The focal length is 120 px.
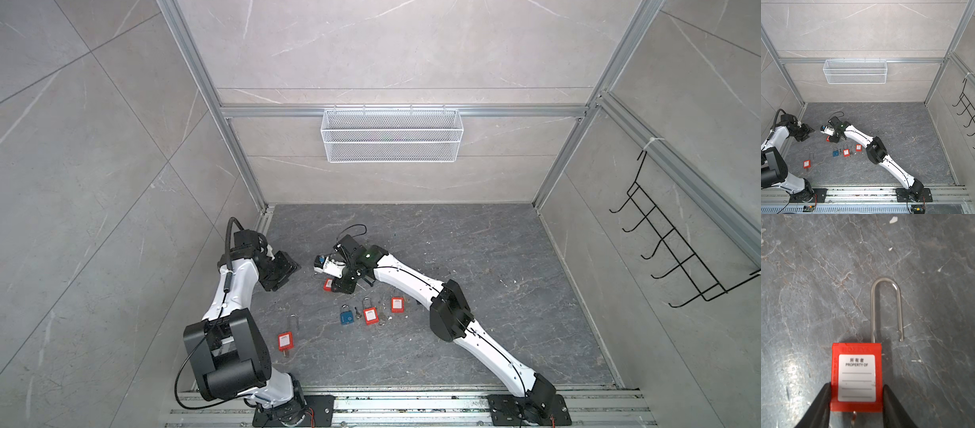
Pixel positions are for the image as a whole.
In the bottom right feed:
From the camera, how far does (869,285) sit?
0.123 m

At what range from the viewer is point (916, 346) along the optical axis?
11.6 cm

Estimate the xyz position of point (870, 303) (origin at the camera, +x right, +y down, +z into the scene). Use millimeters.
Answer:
(2, -16, 120)

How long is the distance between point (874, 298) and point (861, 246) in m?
0.056

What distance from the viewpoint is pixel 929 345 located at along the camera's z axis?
117 mm

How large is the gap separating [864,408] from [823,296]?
0.318 feet

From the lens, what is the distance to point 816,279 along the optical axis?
0.394ft

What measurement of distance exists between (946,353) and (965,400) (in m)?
0.039

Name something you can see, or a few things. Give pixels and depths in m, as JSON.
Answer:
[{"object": "dark stone tabletop", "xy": [767, 343], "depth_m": 0.107}, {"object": "red padlock", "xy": [857, 373], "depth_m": 0.089}]

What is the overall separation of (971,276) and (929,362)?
91mm

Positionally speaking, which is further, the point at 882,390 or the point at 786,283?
the point at 786,283

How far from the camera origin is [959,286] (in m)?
0.128

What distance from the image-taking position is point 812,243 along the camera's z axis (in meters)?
0.126

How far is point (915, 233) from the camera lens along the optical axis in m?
0.135

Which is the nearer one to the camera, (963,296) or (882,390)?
(882,390)

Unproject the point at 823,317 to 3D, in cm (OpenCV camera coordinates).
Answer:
(-4.4, -0.3, 11.4)

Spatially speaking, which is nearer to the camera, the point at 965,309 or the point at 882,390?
the point at 882,390

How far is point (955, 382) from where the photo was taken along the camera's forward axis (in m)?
0.113
